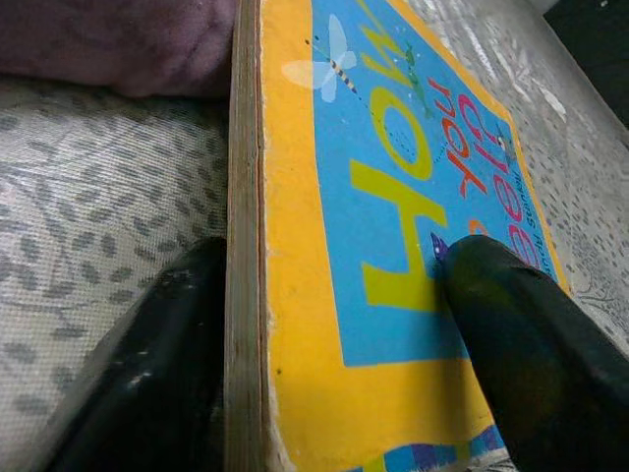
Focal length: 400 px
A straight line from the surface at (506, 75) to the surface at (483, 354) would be 32.8 cm long.
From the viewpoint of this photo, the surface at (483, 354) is 8.1 cm away.
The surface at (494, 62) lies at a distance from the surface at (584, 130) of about 22.3 cm.
